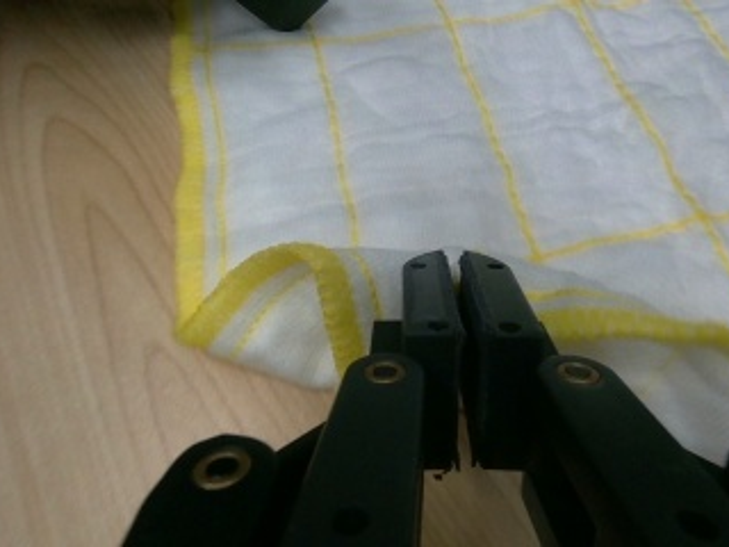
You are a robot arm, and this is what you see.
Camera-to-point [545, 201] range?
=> 13 cm.
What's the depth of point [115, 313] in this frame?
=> 13 cm.
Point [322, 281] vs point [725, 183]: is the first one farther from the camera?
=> No.
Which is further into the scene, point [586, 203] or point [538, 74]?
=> Point [538, 74].
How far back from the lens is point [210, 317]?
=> 12 cm.
